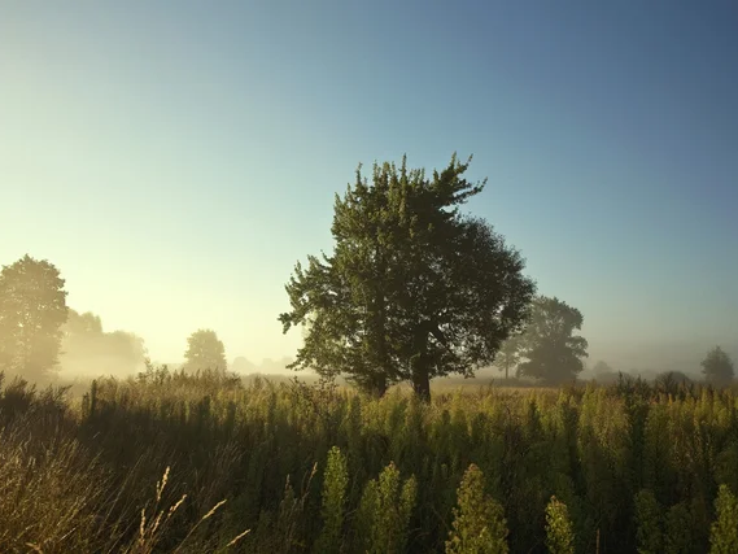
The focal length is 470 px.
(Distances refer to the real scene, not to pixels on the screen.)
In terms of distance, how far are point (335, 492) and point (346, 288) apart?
13488 millimetres

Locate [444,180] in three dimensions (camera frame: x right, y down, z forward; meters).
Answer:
(2.87, -3.65, 17.83)

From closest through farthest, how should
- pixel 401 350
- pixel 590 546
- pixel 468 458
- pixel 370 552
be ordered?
1. pixel 370 552
2. pixel 590 546
3. pixel 468 458
4. pixel 401 350

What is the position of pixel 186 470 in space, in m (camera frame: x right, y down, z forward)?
(-2.29, 2.43, 5.92)

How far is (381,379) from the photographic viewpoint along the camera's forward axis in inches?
669

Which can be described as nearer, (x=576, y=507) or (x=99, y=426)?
(x=576, y=507)

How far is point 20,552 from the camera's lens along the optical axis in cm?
344

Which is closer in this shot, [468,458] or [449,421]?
[468,458]

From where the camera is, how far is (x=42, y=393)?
11.7 meters

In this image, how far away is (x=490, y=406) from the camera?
375 inches

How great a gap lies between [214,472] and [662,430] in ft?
18.3

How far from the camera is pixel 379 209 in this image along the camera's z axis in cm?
1739

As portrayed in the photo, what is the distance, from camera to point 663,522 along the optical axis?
12.3 ft

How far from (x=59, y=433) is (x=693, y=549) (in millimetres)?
8132

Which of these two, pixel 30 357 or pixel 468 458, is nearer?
pixel 468 458

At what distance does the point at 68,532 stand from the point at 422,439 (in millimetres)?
5283

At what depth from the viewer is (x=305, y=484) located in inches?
238

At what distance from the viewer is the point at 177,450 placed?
7.19m

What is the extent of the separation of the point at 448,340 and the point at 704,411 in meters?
8.68

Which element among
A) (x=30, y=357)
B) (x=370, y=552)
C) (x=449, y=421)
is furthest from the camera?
(x=30, y=357)

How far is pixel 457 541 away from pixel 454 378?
2295 inches

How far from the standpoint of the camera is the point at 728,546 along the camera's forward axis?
262 cm

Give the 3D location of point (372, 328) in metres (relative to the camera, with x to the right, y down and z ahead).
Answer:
(0.14, 1.82, 16.42)
